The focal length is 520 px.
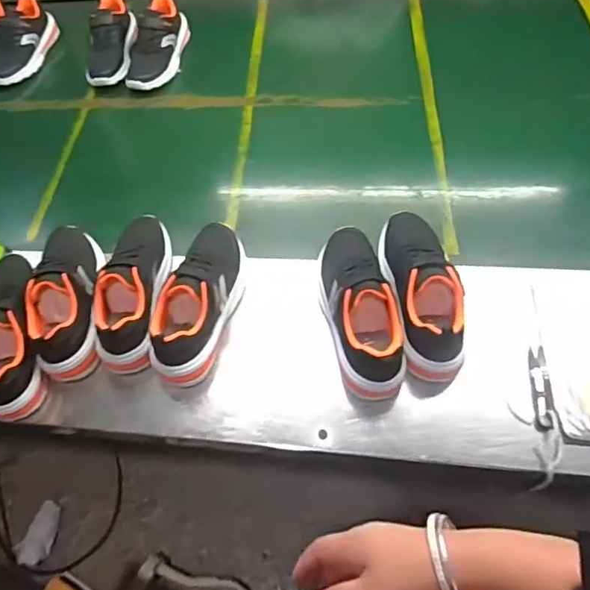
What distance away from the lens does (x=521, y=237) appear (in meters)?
1.246

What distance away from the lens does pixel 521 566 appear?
1.189 ft

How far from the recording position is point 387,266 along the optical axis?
774 millimetres

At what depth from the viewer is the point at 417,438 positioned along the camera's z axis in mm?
694

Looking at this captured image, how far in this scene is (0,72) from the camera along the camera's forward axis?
1.062 meters

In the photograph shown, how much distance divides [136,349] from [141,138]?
35.63 inches

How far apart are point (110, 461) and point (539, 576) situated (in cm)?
124.4

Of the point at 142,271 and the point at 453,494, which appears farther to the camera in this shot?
the point at 453,494

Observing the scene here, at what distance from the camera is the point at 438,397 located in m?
0.765

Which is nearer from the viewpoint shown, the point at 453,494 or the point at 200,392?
the point at 200,392

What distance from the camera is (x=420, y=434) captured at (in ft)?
2.284

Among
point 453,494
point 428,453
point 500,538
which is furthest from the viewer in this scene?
point 453,494

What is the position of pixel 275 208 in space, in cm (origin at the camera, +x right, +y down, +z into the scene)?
(-3.6, -15.4, 90.7)

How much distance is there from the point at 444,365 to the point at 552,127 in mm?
822

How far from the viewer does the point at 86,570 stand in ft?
4.340

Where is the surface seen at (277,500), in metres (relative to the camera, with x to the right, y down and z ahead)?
(-0.053, 0.505, 1.418)

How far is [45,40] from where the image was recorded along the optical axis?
1.114 metres

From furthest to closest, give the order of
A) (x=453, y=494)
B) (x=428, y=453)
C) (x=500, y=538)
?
(x=453, y=494) > (x=428, y=453) > (x=500, y=538)

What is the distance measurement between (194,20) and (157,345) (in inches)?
40.45

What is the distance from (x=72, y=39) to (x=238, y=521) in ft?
4.305

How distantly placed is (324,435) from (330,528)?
0.820 meters

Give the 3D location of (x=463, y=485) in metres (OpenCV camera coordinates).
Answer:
(0.394, 0.442, 1.388)
